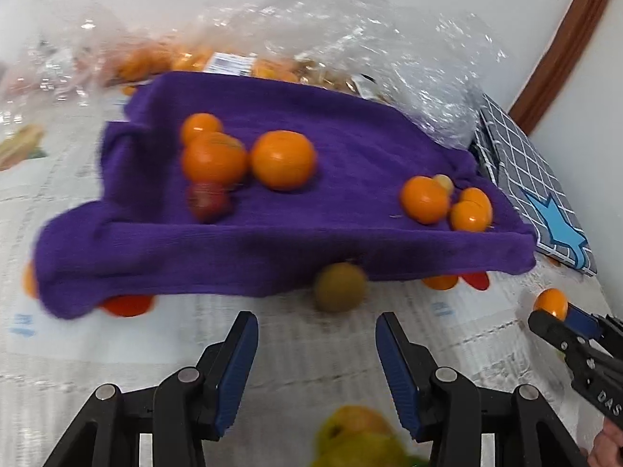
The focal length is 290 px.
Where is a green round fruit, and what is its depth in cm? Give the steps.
Location: (339, 287)
Edge pixels: (312, 291), (367, 285)
Size in pixels = √((367 − 312)² + (291 − 285)²) = 55 px
Actual size ≈ 2.8 cm
Depth = focal length × actual size ÷ size in pixels = 290 × 2.8 ÷ 55 = 14.8 cm
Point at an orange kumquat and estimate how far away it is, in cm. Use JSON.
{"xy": [551, 303], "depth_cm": 16.3}
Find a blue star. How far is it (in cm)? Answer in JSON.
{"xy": [557, 223], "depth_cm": 32.5}
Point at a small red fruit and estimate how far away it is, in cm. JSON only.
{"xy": [208, 201], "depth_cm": 15.0}
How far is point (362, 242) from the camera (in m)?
0.144
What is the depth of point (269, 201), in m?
0.186
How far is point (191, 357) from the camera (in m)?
0.113
